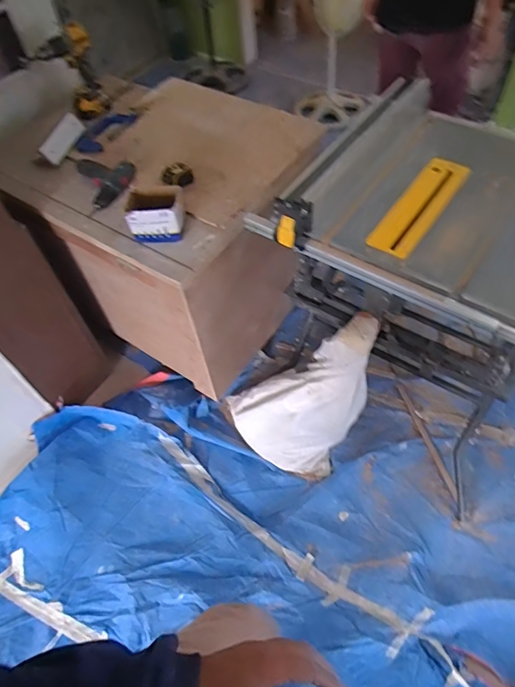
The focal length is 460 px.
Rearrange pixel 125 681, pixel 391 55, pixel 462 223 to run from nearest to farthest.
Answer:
pixel 125 681 → pixel 462 223 → pixel 391 55

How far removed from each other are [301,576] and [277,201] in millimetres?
1096

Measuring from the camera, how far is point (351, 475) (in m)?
1.575

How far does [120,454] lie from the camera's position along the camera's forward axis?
5.623ft

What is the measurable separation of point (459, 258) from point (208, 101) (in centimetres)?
99.8

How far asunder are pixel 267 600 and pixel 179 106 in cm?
159.4

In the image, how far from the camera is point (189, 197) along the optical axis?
131.5cm

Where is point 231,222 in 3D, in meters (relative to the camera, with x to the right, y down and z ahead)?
(-0.071, -0.334, 1.268)

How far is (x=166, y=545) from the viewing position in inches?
59.51

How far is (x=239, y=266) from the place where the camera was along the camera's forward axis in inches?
52.10

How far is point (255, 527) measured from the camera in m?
1.507

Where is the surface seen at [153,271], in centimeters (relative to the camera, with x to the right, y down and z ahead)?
(-26.2, -18.3, 116.4)

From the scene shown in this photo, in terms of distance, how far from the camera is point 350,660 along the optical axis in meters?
1.271

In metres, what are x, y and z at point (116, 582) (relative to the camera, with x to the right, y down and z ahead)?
(-0.440, 0.748, 1.447)

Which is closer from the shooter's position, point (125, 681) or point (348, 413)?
point (125, 681)

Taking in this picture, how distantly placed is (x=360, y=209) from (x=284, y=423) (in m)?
0.703

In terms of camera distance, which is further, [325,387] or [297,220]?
[325,387]

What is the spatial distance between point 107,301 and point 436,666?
1532 millimetres

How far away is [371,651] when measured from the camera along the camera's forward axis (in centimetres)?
128.9

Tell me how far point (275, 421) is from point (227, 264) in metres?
0.528

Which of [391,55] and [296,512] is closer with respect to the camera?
[296,512]

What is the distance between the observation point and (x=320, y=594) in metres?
1.384

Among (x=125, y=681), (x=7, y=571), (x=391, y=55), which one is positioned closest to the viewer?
(x=125, y=681)
